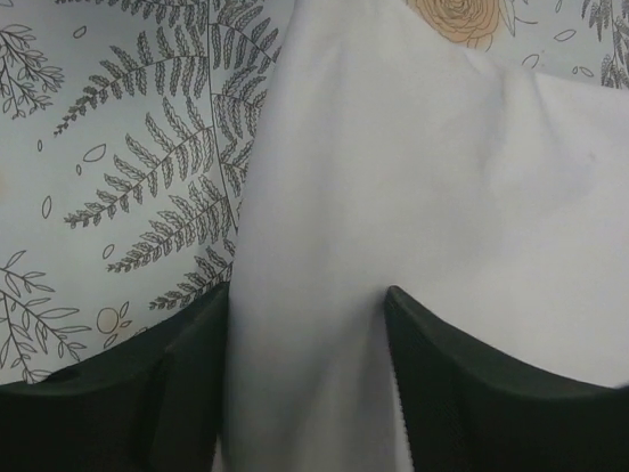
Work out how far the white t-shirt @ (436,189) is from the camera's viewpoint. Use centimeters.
15.3 cm, roughly.

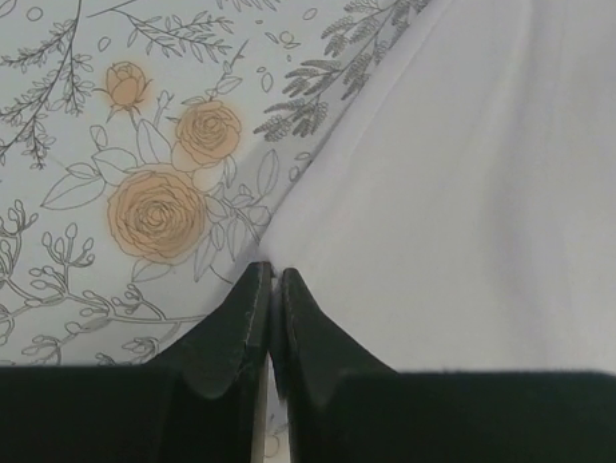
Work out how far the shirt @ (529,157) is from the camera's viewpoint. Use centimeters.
24.8 cm, roughly.

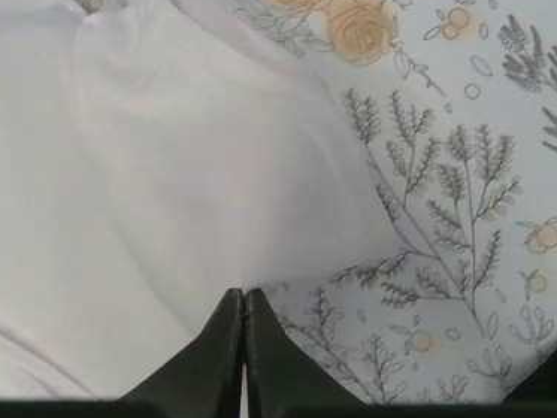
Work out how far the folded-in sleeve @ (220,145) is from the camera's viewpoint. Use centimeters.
24.4 cm, roughly.

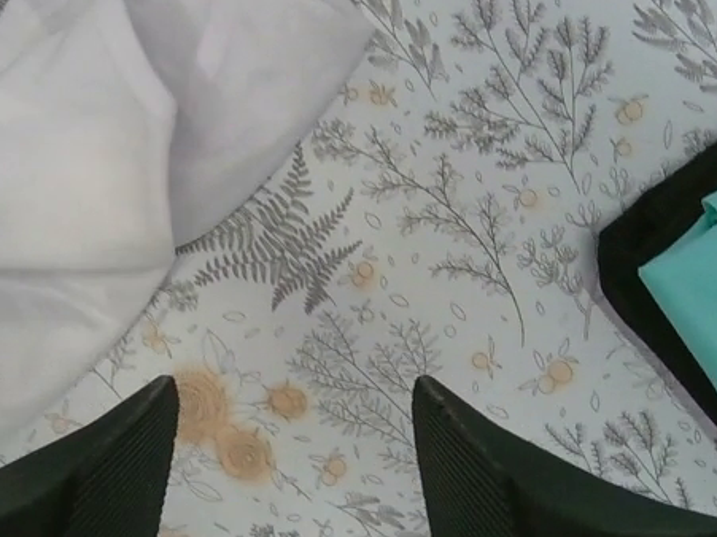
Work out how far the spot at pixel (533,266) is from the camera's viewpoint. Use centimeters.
34.1 cm, roughly.

